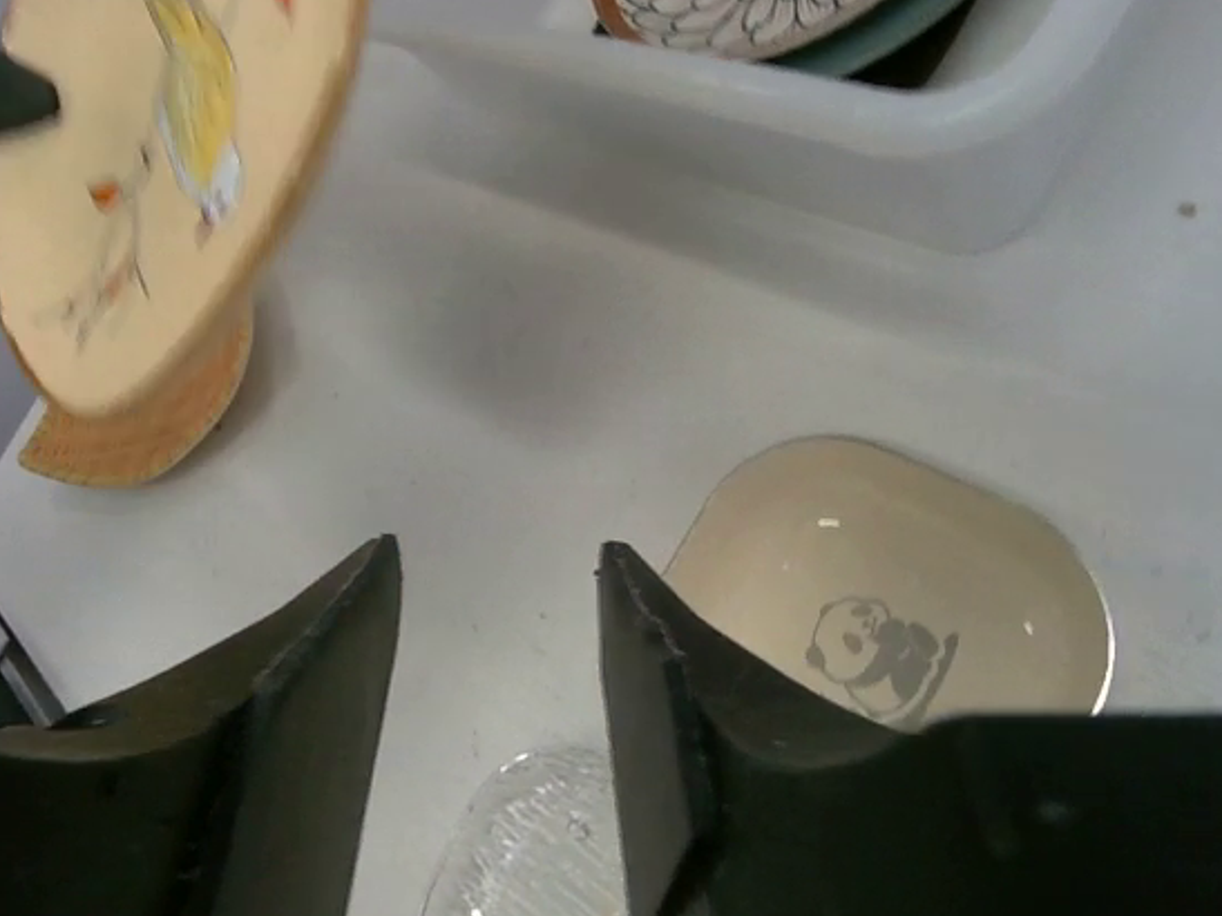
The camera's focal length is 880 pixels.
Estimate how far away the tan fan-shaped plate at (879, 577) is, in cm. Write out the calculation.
Real size: about 15.5 cm
Edge pixels: (704, 508), (1106, 681)
Apparent size = sqrt((1106 - 704)^2 + (681 - 508)^2) = 438 px
Distance from the camera = focal length * real size / apparent size = 880 * 15.5 / 438 = 31.1 cm
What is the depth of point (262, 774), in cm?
7.1
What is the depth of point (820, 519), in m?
0.348
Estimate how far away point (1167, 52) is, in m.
0.342
